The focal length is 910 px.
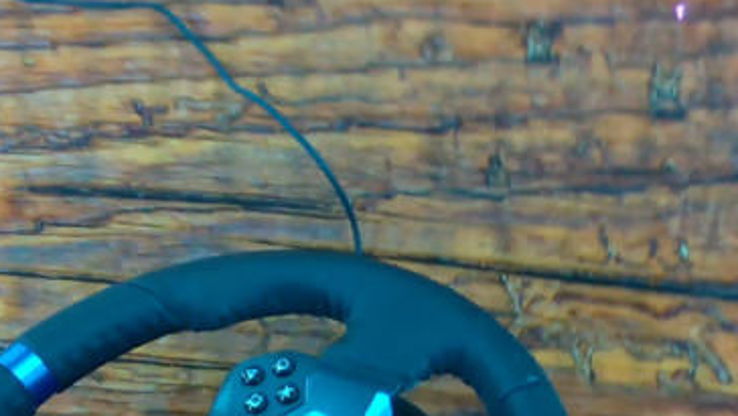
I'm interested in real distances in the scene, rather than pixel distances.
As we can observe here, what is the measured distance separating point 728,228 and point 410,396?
20.8 cm

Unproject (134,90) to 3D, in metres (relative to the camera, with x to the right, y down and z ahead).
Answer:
(-0.136, -0.068, 0.555)

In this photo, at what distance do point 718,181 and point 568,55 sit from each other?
0.113 metres

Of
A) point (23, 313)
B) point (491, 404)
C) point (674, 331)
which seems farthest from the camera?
point (23, 313)

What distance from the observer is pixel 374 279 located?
0.441 meters

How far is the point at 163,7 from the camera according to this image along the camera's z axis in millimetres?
557

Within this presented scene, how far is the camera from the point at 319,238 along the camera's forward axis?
0.539m

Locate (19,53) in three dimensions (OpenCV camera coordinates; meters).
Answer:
(-0.204, -0.089, 0.564)

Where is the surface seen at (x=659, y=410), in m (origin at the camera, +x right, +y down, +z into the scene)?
(0.168, 0.117, 0.512)

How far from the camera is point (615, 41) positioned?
1.736ft

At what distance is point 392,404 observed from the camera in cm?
39.9

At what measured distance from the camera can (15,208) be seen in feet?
1.829

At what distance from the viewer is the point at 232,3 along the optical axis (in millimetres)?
553

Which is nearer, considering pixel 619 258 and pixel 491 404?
pixel 491 404

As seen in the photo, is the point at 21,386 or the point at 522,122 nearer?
the point at 21,386

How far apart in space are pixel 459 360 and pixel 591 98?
0.200 metres

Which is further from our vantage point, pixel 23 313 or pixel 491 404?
pixel 23 313

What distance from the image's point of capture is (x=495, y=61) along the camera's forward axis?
535 mm

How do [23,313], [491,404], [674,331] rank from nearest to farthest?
[491,404] < [674,331] < [23,313]

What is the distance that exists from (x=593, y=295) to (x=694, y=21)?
0.550 ft

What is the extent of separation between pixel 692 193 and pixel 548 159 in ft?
0.280

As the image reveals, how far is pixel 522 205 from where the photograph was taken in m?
0.528

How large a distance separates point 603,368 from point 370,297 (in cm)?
16.6
